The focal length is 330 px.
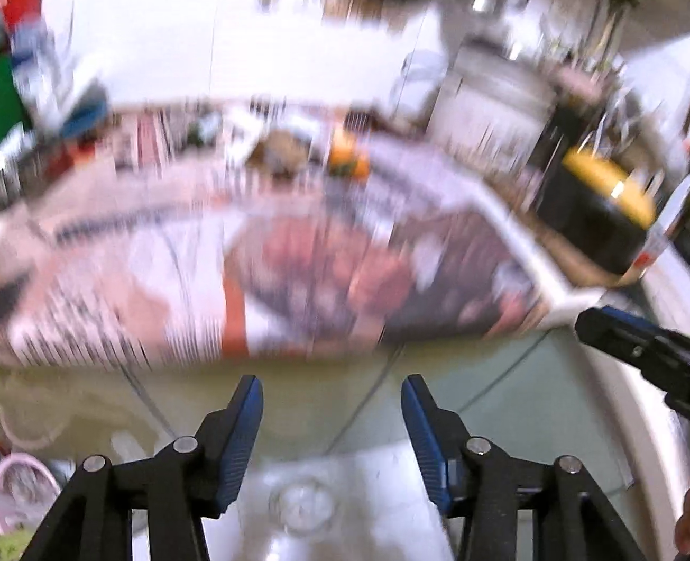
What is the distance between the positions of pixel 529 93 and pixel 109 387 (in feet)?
2.740

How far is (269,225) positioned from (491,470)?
1.152 ft

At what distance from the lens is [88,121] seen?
0.418 meters

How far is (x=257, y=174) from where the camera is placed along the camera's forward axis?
0.452 meters

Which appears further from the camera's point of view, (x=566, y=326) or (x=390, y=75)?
(x=390, y=75)

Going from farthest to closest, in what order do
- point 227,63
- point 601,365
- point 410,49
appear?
point 410,49 → point 227,63 → point 601,365

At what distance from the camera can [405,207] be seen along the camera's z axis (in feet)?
1.549

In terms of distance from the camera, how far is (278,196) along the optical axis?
42.0 cm

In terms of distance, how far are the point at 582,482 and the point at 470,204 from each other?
55.0 cm

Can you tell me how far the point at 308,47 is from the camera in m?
0.567

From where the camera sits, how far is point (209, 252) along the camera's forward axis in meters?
0.321

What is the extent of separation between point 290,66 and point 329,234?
47.1 cm

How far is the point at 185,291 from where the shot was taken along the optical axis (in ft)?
0.918

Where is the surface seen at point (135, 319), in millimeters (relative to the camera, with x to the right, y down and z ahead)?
(-187, 33, 245)

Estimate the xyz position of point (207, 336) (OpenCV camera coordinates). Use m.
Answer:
(-0.119, 0.047, 0.261)

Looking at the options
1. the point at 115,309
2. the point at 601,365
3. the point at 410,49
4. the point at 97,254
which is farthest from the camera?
the point at 410,49

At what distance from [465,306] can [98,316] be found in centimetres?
38.2

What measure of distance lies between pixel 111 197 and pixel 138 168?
0.278ft

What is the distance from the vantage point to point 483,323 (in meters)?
0.356

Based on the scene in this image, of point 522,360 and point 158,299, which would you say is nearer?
point 158,299

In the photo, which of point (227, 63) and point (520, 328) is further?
point (227, 63)

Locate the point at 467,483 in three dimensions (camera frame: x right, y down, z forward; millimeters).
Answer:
(30, 49, 64)

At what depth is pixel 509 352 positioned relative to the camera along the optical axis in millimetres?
554
